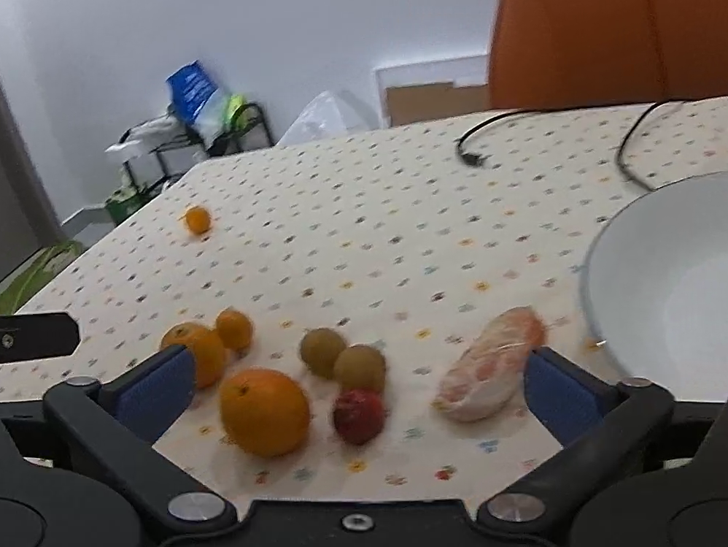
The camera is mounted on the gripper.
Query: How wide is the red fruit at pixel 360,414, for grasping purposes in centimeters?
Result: 2.2 cm
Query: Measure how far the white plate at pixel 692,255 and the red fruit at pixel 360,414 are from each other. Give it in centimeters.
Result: 18.7 cm
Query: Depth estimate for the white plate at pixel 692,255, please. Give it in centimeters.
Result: 24.7 cm
